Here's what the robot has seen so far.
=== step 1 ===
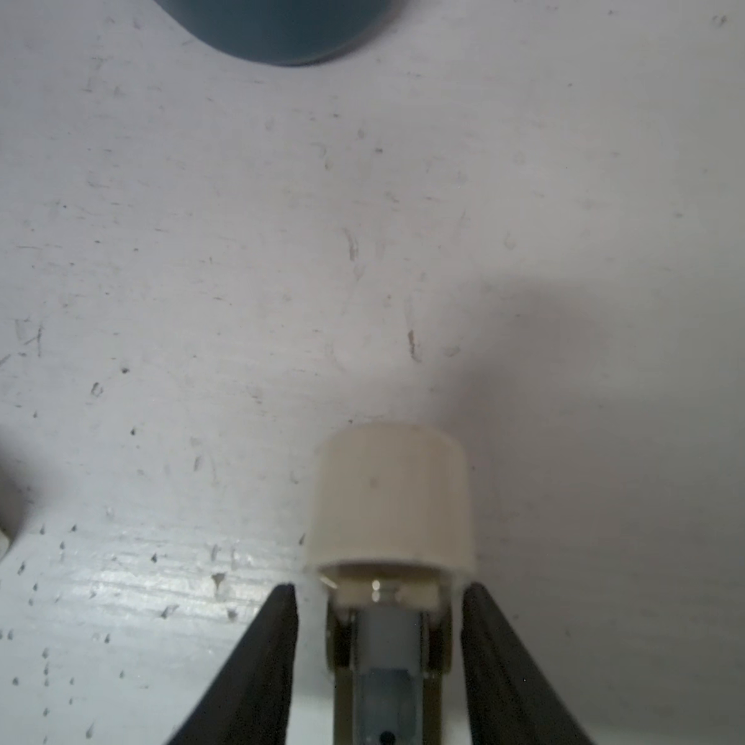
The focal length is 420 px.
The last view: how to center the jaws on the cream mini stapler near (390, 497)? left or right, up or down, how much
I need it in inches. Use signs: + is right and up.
0.1, 2.1
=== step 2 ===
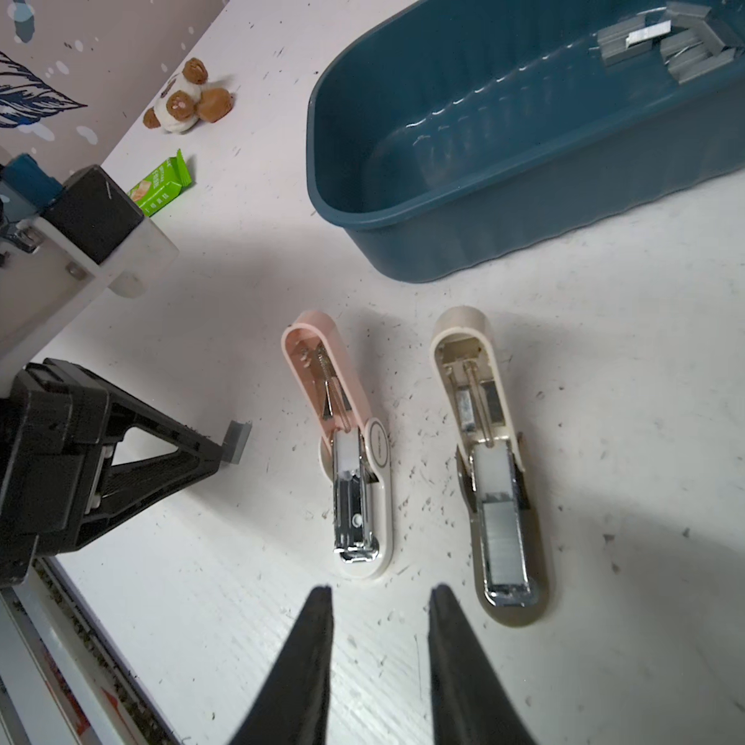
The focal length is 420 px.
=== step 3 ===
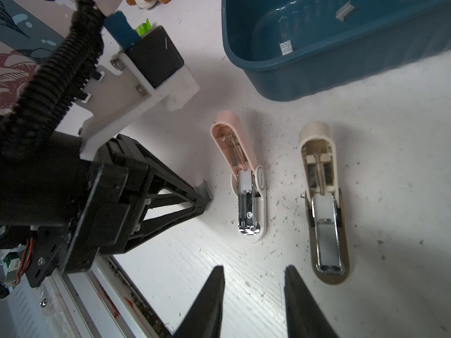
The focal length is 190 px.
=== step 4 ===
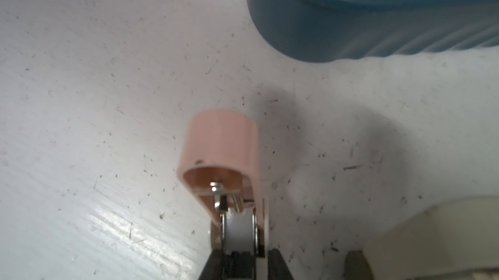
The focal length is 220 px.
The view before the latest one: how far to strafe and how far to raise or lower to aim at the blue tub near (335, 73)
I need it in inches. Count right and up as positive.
2.9, 3.2
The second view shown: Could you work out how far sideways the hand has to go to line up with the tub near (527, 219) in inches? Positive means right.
2.9
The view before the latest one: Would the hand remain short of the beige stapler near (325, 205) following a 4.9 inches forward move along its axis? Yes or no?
No
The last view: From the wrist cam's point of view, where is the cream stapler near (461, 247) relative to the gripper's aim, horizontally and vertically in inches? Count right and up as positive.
2.2, 1.5
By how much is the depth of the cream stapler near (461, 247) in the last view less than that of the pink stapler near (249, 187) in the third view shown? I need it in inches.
4.6
